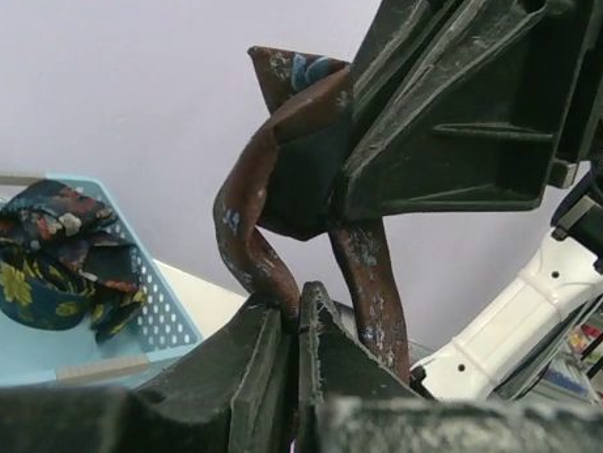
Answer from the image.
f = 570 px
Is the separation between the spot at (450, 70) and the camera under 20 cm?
Yes.

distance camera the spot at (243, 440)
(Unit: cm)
6.5 cm.

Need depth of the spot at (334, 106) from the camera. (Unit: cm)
15.1 cm.

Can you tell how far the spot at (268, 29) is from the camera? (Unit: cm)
67.0 cm.

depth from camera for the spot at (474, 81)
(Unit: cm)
16.6 cm.

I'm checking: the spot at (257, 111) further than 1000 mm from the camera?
No.

